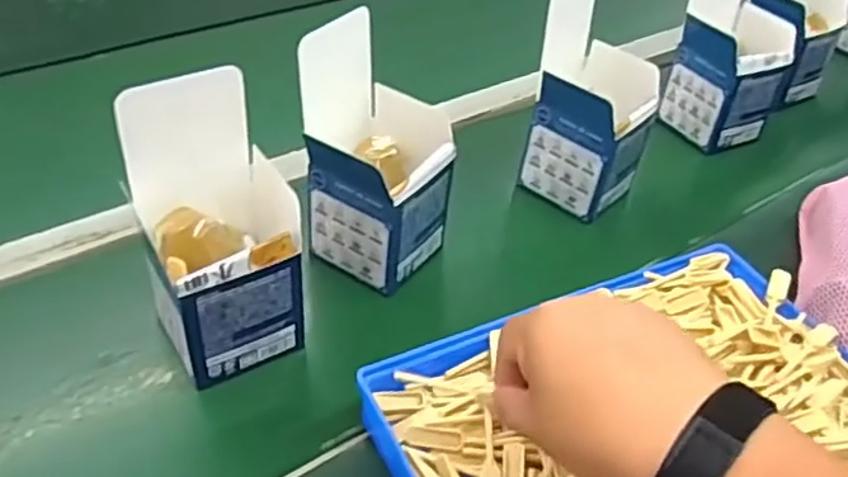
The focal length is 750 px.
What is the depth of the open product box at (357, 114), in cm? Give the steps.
Edge pixels: (363, 5), (382, 293)
Physical span ~ 21.6 cm
Span in the image = sqrt((382 - 363)**2 + (293 - 5)**2) = 289 px
Distance from the camera = focal length * physical span / span in the image = 750 * 21.6 / 289 = 56.1 cm
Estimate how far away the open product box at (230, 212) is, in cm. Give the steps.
Edge pixels: (179, 75), (248, 370)
Physical span ~ 19.6 cm
Span in the image = sqrt((248 - 179)**2 + (370 - 75)**2) = 303 px
Distance from the camera = focal length * physical span / span in the image = 750 * 19.6 / 303 = 48.5 cm
